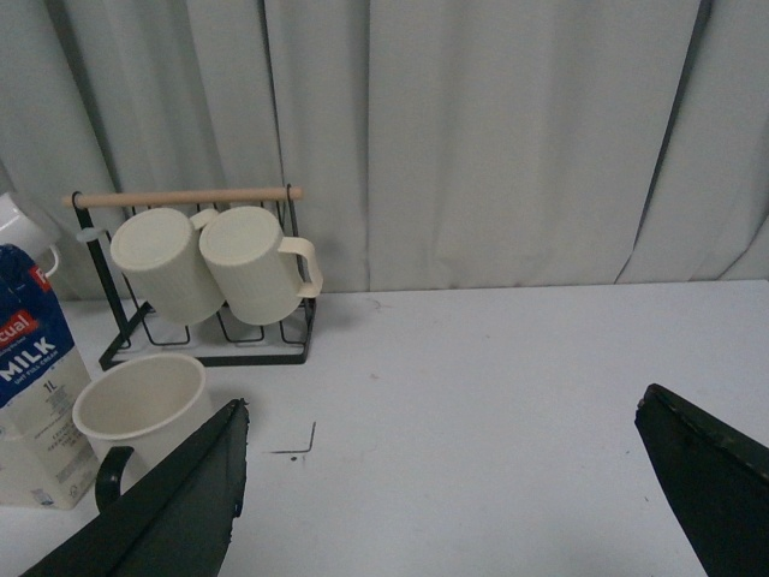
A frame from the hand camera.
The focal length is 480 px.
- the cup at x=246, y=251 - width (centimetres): 9
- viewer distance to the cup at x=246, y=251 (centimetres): 43
